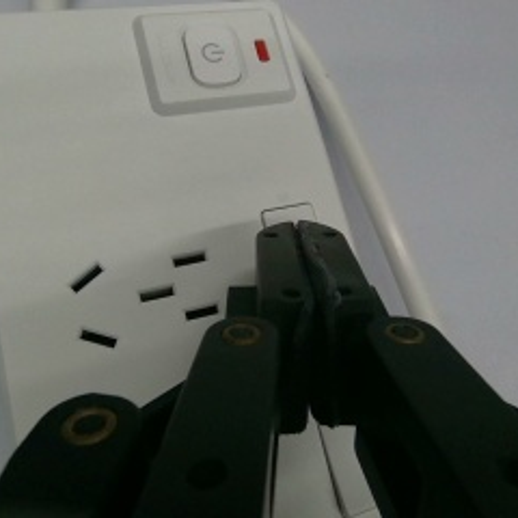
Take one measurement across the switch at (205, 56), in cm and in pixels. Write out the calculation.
Actual size ≈ 1.3 cm
Edge pixels: (187, 60), (236, 50)
Apparent size = √((236 - 187)² + (60 - 50)²) = 50 px
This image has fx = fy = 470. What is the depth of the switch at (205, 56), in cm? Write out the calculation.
Depth = focal length × actual size / apparent size = 470 × 1.3 / 50 = 12.2 cm
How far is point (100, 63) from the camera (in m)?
0.117
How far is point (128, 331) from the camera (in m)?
0.104
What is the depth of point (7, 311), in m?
0.099
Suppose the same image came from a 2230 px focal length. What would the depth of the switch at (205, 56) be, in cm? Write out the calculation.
Depth = focal length × actual size / apparent size = 2230 × 1.3 / 50 = 58.0 cm
